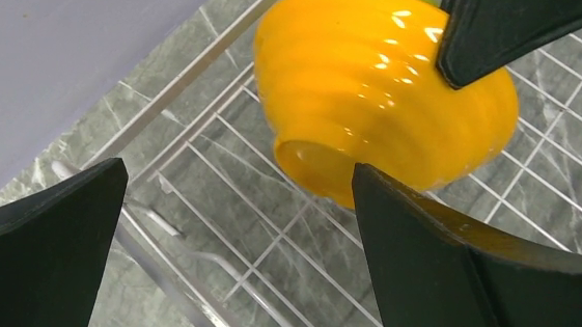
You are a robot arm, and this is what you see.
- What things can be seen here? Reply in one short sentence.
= There is a shiny, rounded bowl-like item, a wire rack and some dark gripper fingers.
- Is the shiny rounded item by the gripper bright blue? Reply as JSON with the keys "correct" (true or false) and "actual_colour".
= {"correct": false, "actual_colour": "yellow-orange"}
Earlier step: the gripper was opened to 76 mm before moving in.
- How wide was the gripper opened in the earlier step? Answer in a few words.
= 76 mm
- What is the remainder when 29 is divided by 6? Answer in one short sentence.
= The remainder is 5.
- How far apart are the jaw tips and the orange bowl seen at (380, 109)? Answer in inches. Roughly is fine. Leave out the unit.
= 2
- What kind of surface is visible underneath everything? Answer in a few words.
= A grey, marble-like surface
